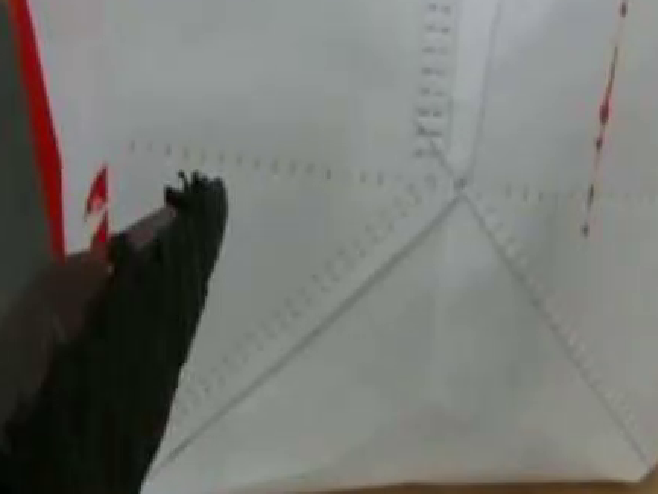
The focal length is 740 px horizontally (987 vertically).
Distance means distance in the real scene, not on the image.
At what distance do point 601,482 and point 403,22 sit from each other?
0.161 metres

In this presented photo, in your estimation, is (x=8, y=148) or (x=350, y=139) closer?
(x=350, y=139)

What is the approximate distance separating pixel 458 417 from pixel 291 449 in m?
0.054

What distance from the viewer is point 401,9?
7.90 inches

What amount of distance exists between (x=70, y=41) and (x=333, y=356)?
0.099 metres

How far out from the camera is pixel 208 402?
0.241m

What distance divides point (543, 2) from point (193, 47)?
3.77 inches

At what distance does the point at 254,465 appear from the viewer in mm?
248

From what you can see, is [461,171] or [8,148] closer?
[461,171]

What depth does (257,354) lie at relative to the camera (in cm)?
23.5

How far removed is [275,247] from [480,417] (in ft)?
0.263

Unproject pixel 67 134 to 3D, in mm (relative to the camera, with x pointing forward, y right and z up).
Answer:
(223, -71, 24)

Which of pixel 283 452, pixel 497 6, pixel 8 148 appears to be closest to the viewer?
pixel 497 6

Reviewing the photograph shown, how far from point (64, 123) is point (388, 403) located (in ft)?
0.369

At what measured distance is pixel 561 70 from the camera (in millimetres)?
204

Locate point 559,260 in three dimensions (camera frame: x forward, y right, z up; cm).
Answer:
(22.4, 7.2, -0.3)

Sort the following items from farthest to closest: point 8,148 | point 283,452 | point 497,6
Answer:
point 8,148 → point 283,452 → point 497,6

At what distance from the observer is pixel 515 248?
22.2 centimetres

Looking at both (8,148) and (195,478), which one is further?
(8,148)

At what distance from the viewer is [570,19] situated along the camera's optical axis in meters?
0.200

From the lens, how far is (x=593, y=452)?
0.838 feet

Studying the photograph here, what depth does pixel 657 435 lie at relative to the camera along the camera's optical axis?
0.259 metres

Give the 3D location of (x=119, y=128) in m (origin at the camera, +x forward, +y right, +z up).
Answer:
(0.218, -0.056, 0.025)
